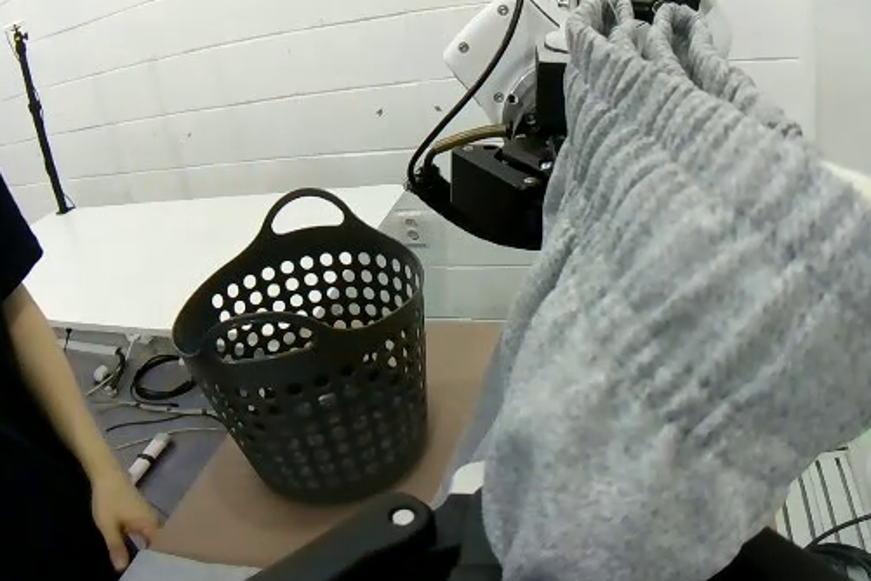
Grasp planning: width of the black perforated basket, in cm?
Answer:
28.0 cm
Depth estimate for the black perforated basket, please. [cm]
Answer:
48.9 cm
